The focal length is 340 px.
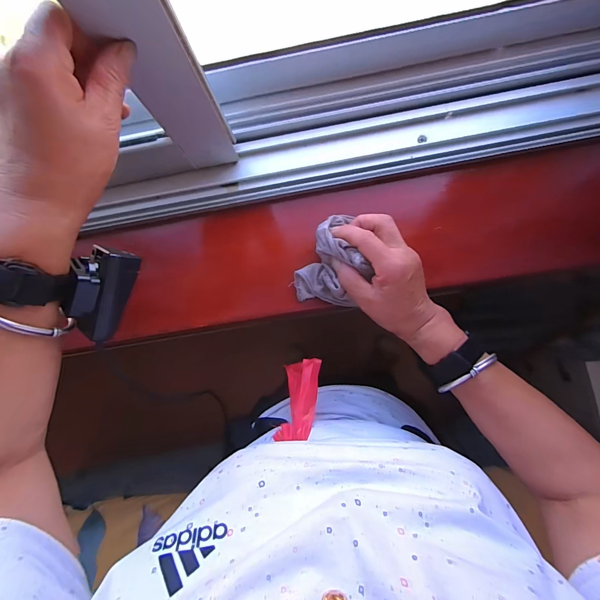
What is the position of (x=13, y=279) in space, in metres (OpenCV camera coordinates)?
(-0.174, -0.012, 0.205)

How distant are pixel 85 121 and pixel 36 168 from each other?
0.039 meters

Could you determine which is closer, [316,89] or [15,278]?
[15,278]

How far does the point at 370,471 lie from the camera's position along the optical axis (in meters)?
0.248

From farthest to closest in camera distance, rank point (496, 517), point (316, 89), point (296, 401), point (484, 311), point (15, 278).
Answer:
point (484, 311) > point (316, 89) > point (296, 401) > point (496, 517) > point (15, 278)

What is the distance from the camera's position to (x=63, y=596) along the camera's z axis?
0.205 metres

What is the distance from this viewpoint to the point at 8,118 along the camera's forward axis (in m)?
0.188

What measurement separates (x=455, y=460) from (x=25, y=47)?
377mm

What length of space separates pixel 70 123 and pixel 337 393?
38.1 centimetres

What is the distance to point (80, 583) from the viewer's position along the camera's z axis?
0.225 metres

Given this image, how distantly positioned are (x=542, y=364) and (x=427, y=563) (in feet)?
3.481

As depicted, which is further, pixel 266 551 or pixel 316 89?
pixel 316 89

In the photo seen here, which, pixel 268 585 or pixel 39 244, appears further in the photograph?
pixel 39 244

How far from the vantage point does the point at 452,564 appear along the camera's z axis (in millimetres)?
192

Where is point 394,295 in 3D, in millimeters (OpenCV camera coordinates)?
(91, -5, 326)

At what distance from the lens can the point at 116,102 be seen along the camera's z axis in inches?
8.64

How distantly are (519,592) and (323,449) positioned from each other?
0.140 m

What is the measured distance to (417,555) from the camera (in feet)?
0.641

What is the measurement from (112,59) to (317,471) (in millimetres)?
313

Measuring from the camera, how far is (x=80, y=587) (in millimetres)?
224

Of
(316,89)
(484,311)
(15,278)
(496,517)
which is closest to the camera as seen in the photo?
(15,278)

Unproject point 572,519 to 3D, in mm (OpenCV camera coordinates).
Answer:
(213, 172, 264)

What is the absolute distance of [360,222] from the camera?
0.349 metres
